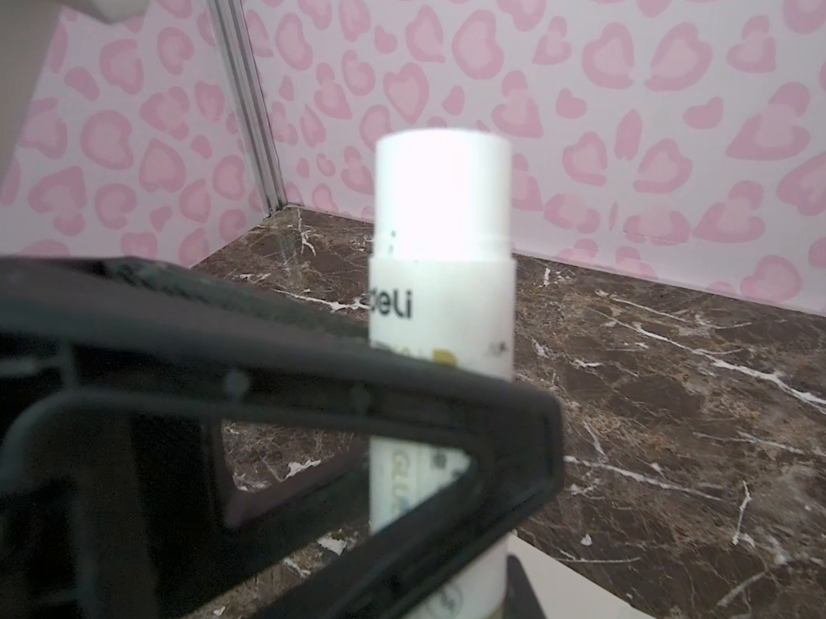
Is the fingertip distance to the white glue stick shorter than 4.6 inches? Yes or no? yes
